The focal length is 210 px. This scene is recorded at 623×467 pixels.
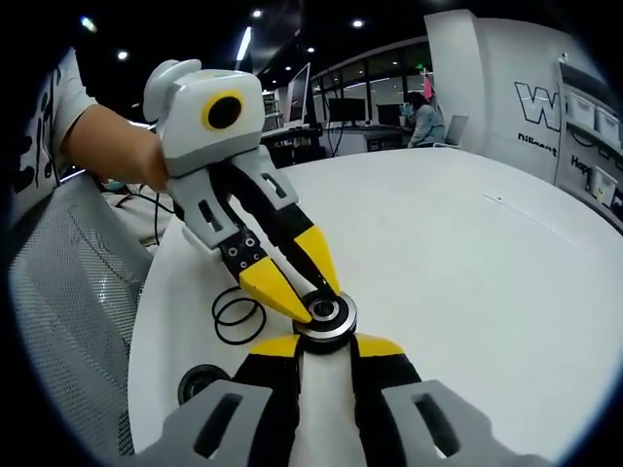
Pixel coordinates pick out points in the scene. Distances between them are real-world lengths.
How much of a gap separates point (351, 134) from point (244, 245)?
2.134 meters

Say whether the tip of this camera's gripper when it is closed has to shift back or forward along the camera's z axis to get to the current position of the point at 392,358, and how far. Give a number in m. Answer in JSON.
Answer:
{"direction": "back", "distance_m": 0.047}

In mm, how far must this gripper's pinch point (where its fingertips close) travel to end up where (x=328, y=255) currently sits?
52

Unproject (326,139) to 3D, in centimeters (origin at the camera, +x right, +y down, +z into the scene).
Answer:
(6.2, -119.3, 227.1)

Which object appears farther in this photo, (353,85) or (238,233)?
(353,85)

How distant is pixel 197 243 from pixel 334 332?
97 mm

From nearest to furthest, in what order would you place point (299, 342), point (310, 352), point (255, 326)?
point (299, 342) < point (310, 352) < point (255, 326)

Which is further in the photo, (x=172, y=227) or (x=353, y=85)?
(x=353, y=85)

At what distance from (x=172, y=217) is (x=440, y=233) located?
0.495m

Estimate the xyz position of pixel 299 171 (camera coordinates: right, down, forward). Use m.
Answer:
(-0.058, -0.177, 0.519)

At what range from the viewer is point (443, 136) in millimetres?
1554

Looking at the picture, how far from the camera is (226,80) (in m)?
0.079

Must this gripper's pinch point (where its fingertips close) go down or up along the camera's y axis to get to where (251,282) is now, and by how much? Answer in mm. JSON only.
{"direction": "up", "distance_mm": 37}

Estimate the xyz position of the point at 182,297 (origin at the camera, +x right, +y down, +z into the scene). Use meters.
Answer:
(-0.140, 0.059, 0.168)

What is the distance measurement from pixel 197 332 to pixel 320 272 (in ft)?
0.376

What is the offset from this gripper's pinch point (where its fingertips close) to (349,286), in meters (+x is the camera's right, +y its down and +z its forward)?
(0.020, -0.022, 0.041)

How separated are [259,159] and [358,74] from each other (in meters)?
4.470

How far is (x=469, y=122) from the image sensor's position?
1398 mm

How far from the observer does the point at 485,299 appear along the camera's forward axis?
5.01 inches

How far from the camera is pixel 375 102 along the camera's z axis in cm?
318.1

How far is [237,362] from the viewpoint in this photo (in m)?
0.113

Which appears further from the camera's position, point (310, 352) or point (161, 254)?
point (161, 254)

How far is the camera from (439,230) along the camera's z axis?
0.222 metres

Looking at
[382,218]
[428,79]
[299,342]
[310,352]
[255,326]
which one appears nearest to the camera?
[299,342]

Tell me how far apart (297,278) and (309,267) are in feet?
0.162

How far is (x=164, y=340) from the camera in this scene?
0.123 metres

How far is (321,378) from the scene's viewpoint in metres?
0.102
